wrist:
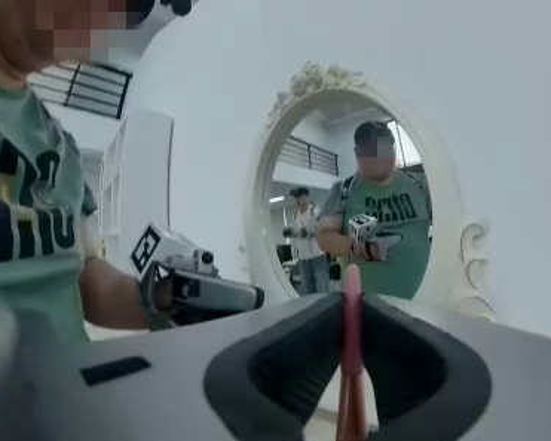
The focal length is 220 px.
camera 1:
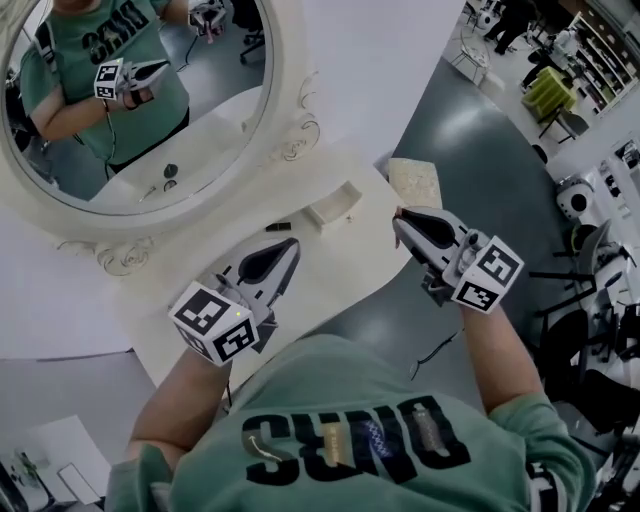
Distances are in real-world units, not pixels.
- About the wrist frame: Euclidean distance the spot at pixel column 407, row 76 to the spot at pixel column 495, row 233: 34.2 cm
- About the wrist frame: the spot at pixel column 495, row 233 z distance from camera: 24.4 cm
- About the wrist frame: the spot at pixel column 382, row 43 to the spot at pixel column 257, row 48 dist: 47.7 cm
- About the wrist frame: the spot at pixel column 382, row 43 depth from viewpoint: 35.7 cm
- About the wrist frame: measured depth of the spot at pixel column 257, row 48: 66.7 cm
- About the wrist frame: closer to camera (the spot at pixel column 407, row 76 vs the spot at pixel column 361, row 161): the spot at pixel column 407, row 76
